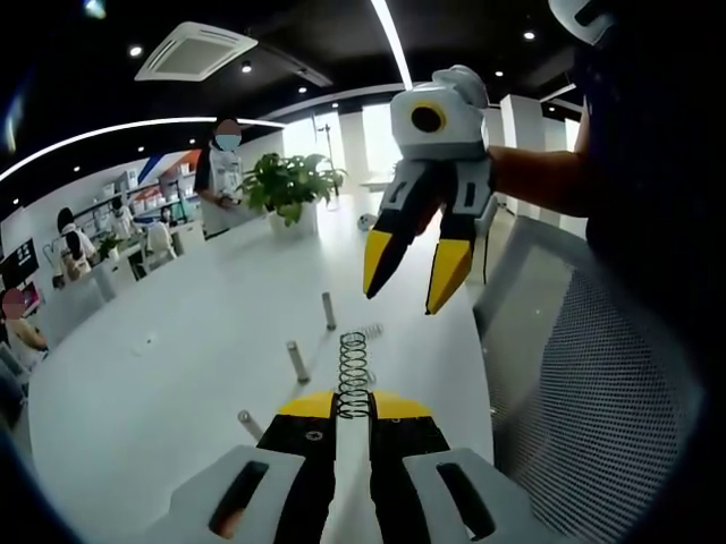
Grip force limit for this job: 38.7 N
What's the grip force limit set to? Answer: 38.7 N
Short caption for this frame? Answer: Two grippers over a white office table
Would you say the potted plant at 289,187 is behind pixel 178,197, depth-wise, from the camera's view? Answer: No.
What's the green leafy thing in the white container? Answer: A potted plant
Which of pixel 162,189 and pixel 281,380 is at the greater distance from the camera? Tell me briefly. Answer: I think pixel 162,189.
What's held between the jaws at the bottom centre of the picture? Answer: It's a thin metal coil spring.
